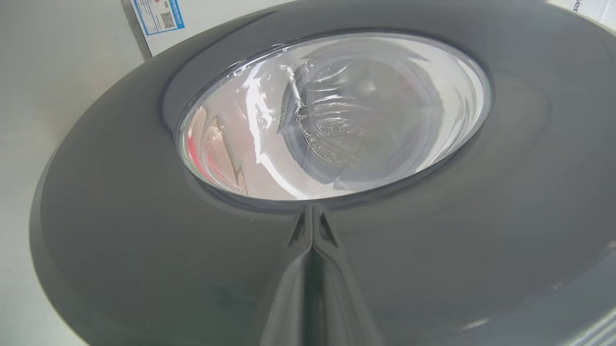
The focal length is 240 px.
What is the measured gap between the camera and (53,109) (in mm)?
357

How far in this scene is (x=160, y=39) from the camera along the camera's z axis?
436 mm

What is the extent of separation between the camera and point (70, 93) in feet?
1.254

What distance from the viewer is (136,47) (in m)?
0.444

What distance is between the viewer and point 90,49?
1.351 ft

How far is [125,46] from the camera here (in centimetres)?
44.0

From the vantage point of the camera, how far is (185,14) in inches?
15.98

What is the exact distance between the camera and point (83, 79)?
1.321 ft

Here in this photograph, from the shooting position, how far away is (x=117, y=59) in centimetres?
44.7
